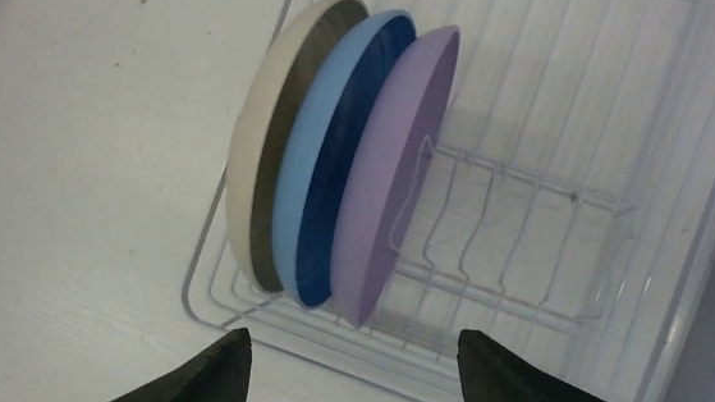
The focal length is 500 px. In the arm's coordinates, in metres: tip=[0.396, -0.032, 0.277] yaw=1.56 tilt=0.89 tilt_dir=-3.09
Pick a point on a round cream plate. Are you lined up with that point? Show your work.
Round cream plate: pixel (256, 170)
Going straight down, the gripper lands at: (383, 305)
Offset right in the image ~ -0.054 m
Offset up in the image ~ 0.072 m
Image right, in the arm's axes = (cos(yaw), sin(yaw)) = (cos(1.56), sin(1.56)) = (0.011, 1.000)
Image up, in the arm's axes = (-sin(yaw), cos(yaw)) = (-1.000, 0.011)
Move = offset right * image right + offset up * image up = -0.054 * (0.011, 1.000) + 0.072 * (-1.000, 0.011) = (-0.073, -0.053) m
Target = tip + move = (0.396, -0.032) + (-0.073, -0.053) = (0.323, -0.085) m
Distance to move = sqrt((-0.073)**2 + (-0.053)**2) = 0.090 m
Lined up (within 0.02 m)? 0.090 >= 0.02, so no
